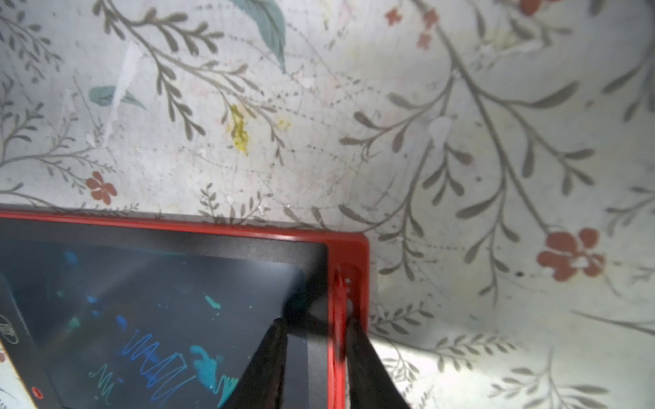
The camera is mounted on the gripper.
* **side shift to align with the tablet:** left 3.4in
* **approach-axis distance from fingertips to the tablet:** 0.6in
